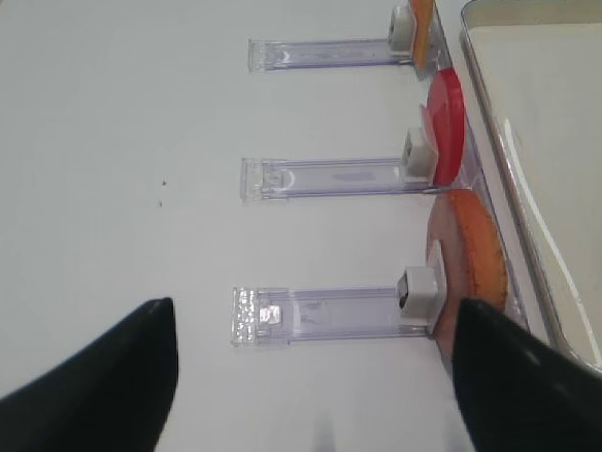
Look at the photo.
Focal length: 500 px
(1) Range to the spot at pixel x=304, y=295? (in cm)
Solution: About 34.2 centimetres from the camera.
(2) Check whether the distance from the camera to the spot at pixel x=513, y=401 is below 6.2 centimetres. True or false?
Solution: False
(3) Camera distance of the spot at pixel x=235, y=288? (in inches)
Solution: The depth is 13.6 inches.
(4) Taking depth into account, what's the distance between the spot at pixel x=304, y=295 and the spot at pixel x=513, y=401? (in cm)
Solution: About 25.5 centimetres apart.
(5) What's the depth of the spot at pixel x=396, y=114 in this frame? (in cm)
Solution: 43.1 centimetres.
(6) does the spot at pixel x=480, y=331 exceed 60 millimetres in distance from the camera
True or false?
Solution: True
